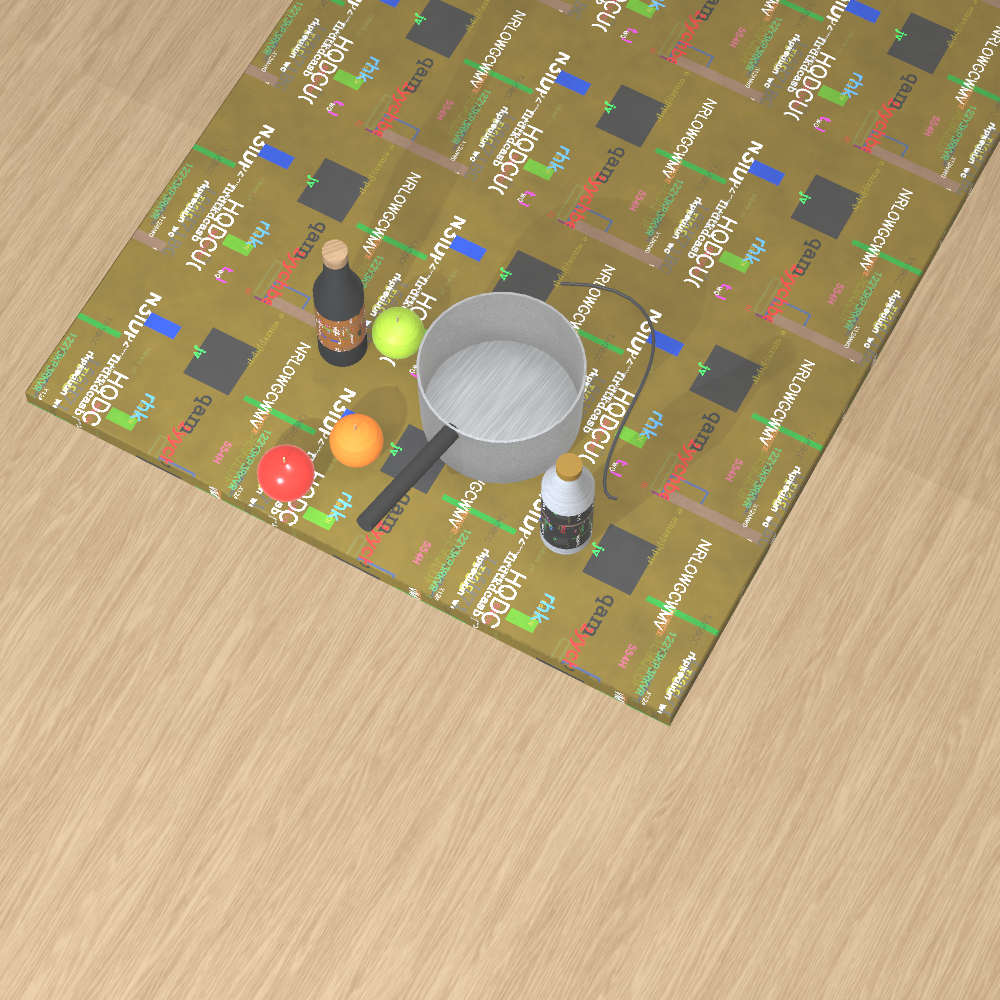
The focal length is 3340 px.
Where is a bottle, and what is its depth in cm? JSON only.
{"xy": [567, 505], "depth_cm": 382.0}
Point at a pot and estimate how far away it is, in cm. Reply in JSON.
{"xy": [494, 393], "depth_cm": 402.2}
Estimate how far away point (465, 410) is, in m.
4.01
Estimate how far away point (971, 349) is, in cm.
504.9
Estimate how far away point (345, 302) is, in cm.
390.8
